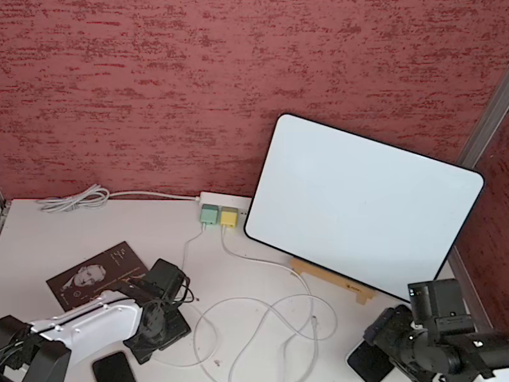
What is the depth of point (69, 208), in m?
1.192
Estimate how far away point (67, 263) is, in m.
1.100
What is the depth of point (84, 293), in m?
1.031
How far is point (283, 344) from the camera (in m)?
0.970
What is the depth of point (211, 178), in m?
1.211
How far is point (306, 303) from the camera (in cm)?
104.5
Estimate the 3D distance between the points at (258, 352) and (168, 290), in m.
0.291
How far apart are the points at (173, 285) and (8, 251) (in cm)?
55.2
